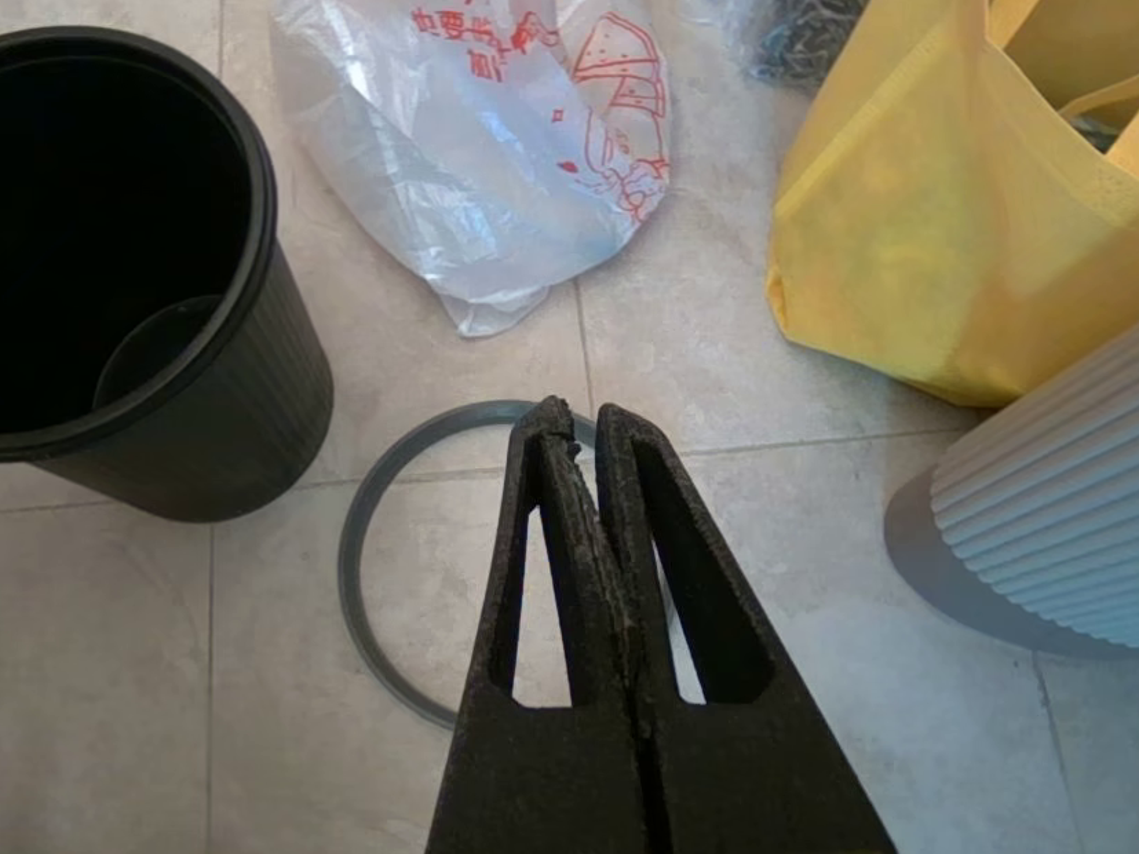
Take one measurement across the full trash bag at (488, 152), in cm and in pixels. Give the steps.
Physical size ≈ 27.8 cm
Edges: (306, 152), (671, 152)
Apparent size = 671 - 306 = 365 px
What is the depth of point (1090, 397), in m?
0.412
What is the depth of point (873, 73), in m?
0.537
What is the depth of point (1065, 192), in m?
0.408
